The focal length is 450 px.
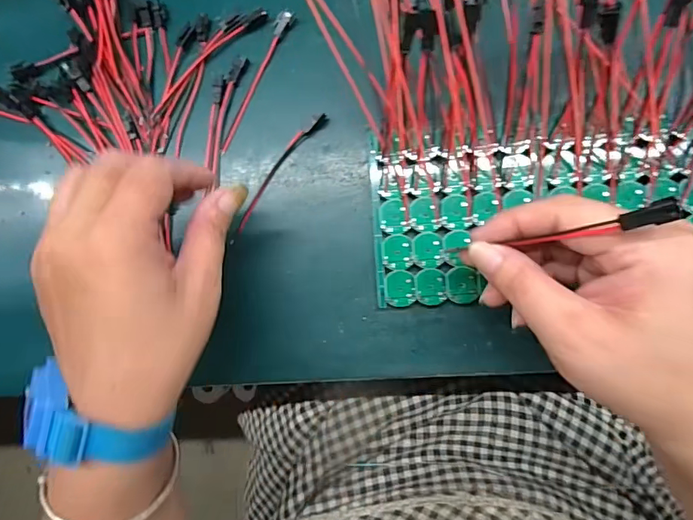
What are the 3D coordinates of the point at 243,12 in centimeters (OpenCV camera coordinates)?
(-6.9, -16.5, 29.2)

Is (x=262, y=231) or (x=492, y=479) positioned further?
(x=492, y=479)

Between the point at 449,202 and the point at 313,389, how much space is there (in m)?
0.21

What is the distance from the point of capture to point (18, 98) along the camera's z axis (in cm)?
29.9

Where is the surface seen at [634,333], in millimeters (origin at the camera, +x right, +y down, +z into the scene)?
(111, 28, 175)

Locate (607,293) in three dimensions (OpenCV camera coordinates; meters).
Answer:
(0.107, 0.013, 0.185)

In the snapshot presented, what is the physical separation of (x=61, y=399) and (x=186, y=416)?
86.3cm

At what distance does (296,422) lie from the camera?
38.5 cm

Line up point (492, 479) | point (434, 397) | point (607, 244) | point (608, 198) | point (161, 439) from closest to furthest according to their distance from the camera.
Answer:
point (607, 244), point (161, 439), point (608, 198), point (492, 479), point (434, 397)

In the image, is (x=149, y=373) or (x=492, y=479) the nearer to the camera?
(x=149, y=373)

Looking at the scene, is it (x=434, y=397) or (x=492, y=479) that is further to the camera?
(x=434, y=397)

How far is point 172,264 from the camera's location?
0.681 feet

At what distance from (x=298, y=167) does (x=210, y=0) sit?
5.25 inches

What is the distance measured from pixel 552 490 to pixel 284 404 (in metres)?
0.22

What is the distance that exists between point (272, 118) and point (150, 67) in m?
0.09

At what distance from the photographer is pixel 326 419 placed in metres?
0.38

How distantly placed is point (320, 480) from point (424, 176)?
0.25 m

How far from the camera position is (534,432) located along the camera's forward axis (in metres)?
0.35

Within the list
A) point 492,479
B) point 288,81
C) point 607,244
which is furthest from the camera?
point 492,479

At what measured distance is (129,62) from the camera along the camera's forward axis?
298 mm

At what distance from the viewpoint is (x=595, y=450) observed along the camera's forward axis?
347mm

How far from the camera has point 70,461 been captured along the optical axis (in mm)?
190

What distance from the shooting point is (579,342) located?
0.608 ft
